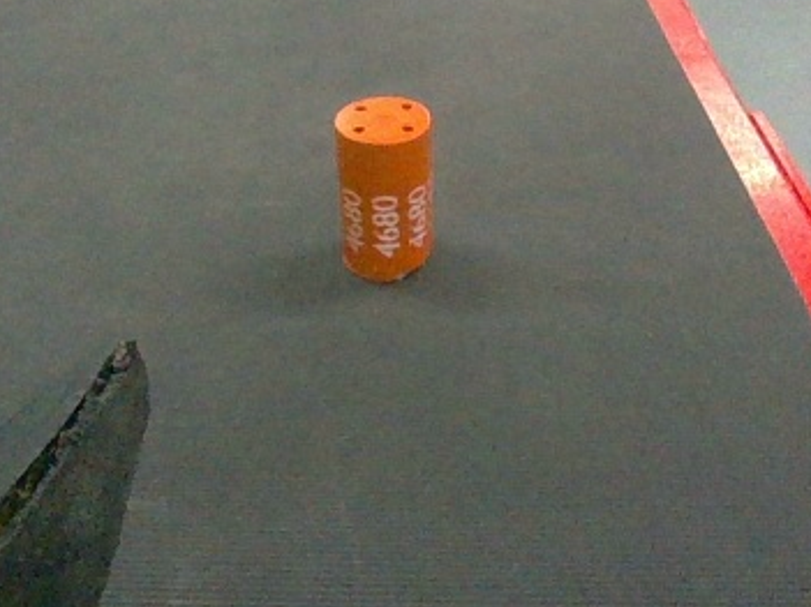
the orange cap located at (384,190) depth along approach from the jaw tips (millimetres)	278
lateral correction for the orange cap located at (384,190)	left
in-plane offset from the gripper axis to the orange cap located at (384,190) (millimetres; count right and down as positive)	(-34, 146)
